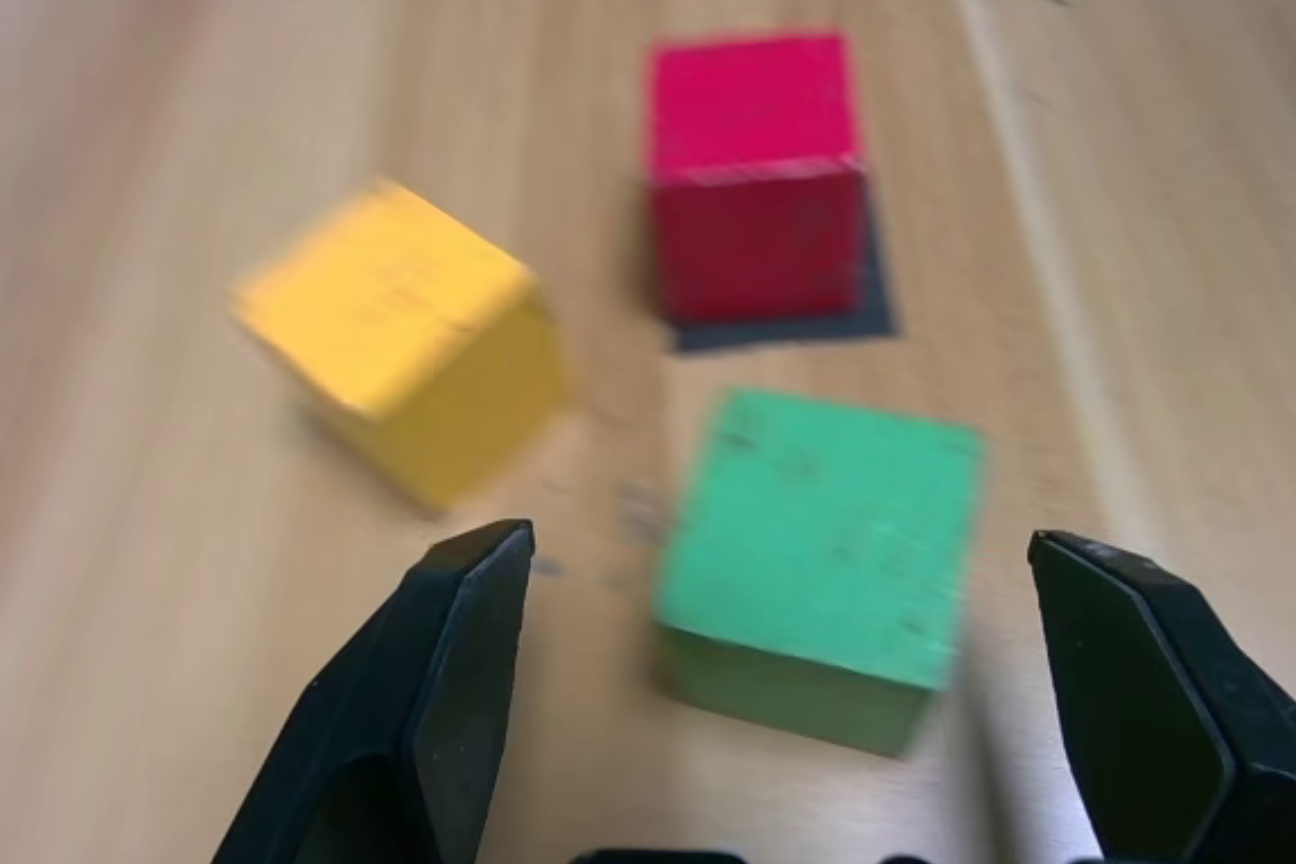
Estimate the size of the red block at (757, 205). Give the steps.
Physical size ≈ 5.4 cm
Endpoints: (748, 41), (764, 316)
Size in pixels = √((764 - 748)² + (316 - 41)²) = 275 px
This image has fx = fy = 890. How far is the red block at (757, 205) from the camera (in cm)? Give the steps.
Distance from the camera = focal length · physical size / size in pixels = 890 · 5.4 / 275 = 17.5 cm
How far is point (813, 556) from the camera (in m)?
0.121
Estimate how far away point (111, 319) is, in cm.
20.9
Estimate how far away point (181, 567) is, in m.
0.173
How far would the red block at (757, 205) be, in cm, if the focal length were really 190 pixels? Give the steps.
Distance from the camera = focal length · physical size / size in pixels = 190 · 5.4 / 275 = 3.7 cm
